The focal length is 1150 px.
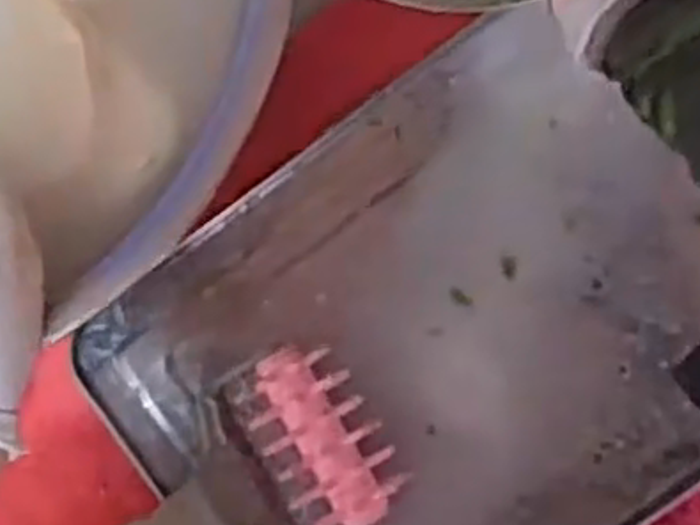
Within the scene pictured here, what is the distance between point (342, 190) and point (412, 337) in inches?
3.11

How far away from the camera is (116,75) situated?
498 millimetres

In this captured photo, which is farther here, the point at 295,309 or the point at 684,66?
the point at 295,309

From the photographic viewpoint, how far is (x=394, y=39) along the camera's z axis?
1.875 ft

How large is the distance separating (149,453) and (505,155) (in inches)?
8.82

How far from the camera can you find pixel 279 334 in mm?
559

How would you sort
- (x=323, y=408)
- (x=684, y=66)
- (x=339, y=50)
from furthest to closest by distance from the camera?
(x=339, y=50) > (x=323, y=408) > (x=684, y=66)

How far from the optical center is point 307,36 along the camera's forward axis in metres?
0.57

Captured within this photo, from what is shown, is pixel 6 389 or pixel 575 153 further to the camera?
pixel 575 153

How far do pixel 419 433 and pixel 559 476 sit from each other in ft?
0.22

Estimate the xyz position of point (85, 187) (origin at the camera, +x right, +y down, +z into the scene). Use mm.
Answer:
(-111, -32, 479)

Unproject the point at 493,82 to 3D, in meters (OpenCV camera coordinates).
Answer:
(0.068, -0.086, 0.575)

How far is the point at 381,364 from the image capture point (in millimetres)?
560

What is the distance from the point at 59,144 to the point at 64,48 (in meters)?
0.04

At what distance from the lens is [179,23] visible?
51.2 centimetres

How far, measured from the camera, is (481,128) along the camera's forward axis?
1.886ft

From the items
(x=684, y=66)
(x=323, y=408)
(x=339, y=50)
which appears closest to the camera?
(x=684, y=66)

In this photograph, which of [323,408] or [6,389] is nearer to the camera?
[6,389]

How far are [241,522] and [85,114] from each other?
197 mm

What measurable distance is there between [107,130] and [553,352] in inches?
9.24

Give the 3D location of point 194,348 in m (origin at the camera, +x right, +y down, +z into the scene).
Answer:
(-0.077, 0.042, 0.560)

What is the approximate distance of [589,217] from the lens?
1.877 feet

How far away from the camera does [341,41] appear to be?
0.57 m
